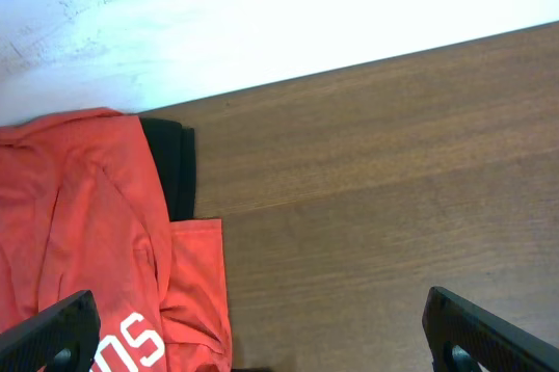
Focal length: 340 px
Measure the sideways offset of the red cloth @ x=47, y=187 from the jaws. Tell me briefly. Should be 25.1 cm left.
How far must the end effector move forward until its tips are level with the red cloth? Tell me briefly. 27.7 cm from the fingertips.
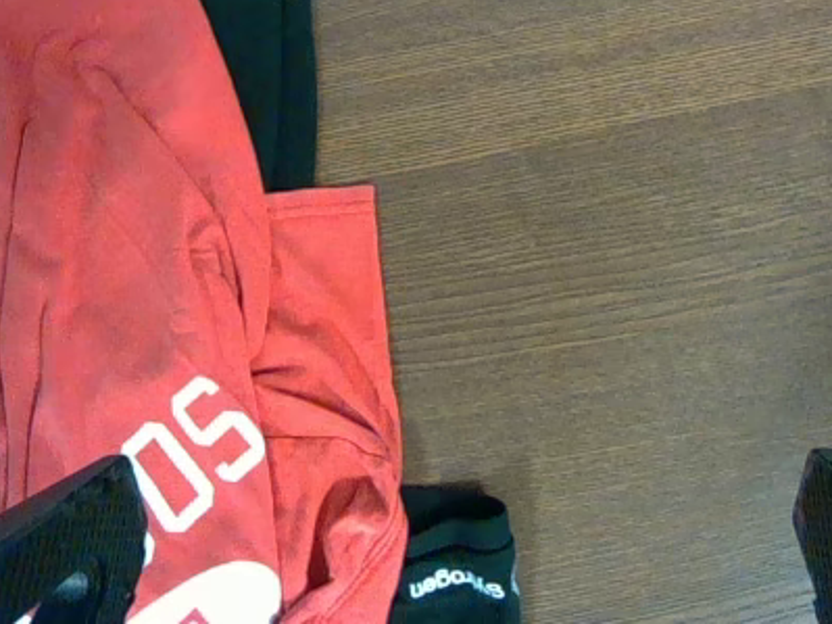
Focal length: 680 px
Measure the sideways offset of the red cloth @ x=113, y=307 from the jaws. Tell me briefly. Should be 18.0 cm left.
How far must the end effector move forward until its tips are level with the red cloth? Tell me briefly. 21.7 cm from the fingertips.
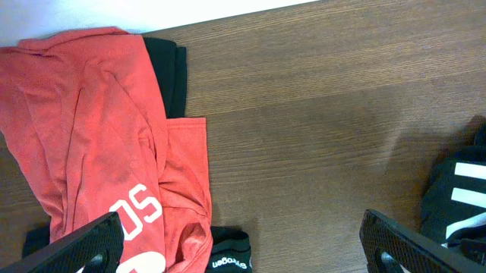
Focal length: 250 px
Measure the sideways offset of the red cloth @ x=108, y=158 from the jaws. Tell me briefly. Should be 18.4 cm left.
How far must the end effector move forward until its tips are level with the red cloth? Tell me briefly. 21.8 cm from the fingertips.
